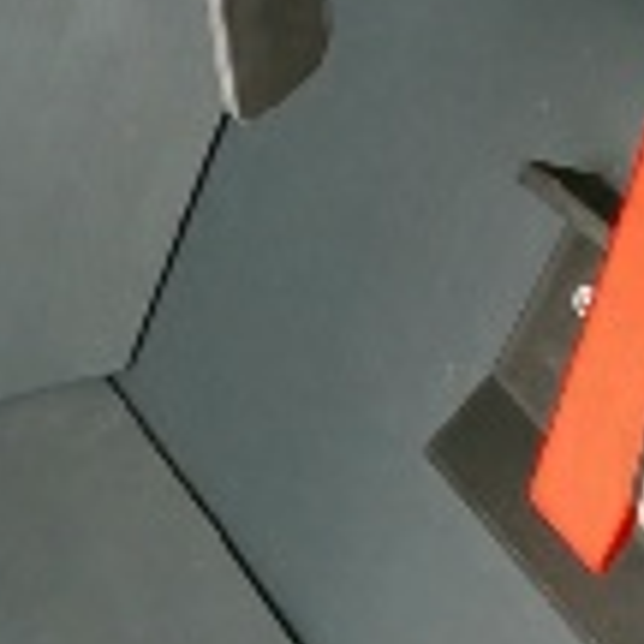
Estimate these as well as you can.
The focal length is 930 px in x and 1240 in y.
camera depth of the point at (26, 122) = 47.5 centimeters
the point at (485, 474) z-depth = 37.6 centimeters
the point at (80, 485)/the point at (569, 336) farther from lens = The point at (80, 485)
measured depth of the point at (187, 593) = 48.0 centimeters
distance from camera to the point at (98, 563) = 49.0 centimeters
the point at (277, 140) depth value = 46.7 centimeters
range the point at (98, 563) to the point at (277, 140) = 18.8 centimeters
